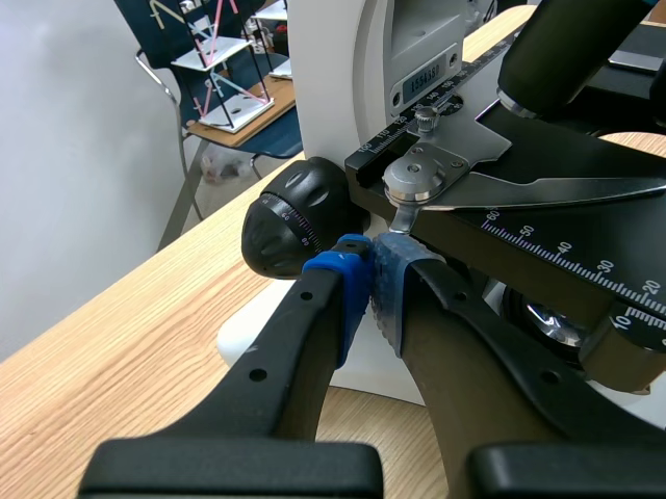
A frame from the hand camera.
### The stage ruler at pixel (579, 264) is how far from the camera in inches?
3.9

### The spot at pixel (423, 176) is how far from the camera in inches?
4.7

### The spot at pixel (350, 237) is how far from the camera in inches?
5.2

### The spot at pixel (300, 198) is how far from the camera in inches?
7.3

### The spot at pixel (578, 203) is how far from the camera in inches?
4.3

